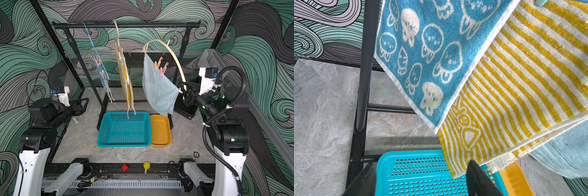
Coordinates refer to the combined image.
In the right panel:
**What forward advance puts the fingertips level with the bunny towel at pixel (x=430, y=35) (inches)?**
7.8 inches.

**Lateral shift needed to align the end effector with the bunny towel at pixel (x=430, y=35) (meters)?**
Right by 0.015 meters.

